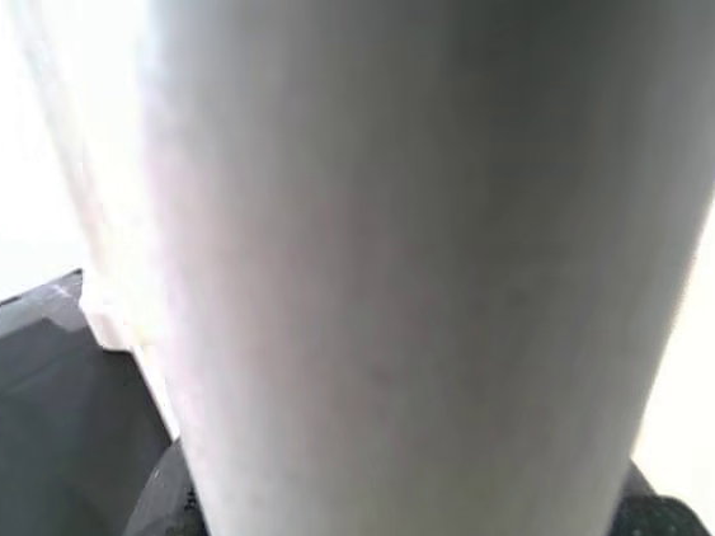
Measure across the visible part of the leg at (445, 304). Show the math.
Real size ≈ 5.0 cm
Edges: (169, 304), (677, 304)
Size in pixels = 677 - 169 = 508 px
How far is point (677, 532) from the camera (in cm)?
6.2
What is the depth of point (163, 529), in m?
0.06
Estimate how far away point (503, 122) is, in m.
0.04
